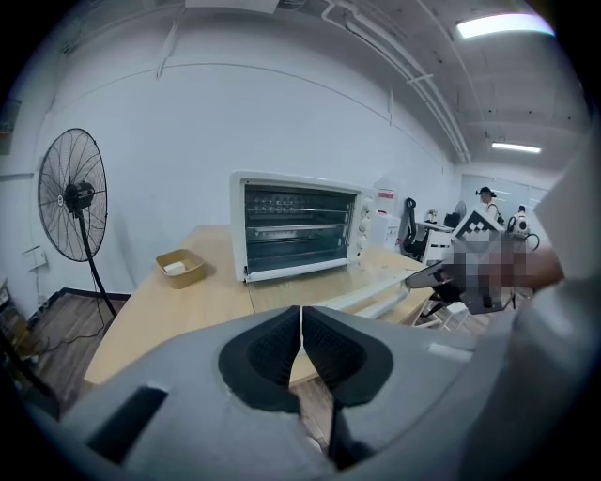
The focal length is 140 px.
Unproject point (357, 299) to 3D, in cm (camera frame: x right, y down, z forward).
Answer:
(9.9, 10.7, 22.6)

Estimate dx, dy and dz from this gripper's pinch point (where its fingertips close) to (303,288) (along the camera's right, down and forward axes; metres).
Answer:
(0.000, 0.079, 0.244)

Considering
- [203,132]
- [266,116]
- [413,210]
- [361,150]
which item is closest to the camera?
[203,132]

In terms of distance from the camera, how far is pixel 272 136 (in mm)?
997

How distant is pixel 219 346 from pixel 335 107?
1783 mm

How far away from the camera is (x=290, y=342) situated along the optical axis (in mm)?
87

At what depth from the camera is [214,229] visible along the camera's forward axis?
32.44 inches

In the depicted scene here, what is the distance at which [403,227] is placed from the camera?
2.087m

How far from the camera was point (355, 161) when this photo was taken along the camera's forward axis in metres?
1.370

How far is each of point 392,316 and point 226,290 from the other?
39.5 cm

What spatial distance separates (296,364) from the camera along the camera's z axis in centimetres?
16.9

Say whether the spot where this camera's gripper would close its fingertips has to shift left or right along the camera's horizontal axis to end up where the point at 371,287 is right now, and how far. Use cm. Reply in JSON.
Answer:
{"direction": "right", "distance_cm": 12.7}

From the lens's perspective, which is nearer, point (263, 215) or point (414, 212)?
point (263, 215)

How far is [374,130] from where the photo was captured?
1362 mm

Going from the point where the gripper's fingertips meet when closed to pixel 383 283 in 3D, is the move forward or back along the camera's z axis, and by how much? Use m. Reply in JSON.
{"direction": "forward", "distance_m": 0.144}

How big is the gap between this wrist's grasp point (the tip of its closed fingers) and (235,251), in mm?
250

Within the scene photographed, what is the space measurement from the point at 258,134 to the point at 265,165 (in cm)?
26.0

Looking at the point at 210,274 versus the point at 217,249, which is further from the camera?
the point at 217,249

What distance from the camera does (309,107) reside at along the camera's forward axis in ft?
3.373

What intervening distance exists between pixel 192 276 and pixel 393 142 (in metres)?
2.454

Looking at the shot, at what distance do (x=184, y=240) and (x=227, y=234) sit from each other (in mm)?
234

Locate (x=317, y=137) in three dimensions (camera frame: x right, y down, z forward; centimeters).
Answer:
(15.8, -92.5, 114.3)

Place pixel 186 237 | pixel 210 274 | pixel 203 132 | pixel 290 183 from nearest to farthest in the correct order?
1. pixel 290 183
2. pixel 210 274
3. pixel 186 237
4. pixel 203 132

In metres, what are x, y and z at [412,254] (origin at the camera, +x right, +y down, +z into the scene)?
(1.875, 0.273, 2.009)

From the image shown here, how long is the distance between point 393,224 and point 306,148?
4.190ft

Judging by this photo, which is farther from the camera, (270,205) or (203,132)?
(203,132)

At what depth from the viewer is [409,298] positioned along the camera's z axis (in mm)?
316
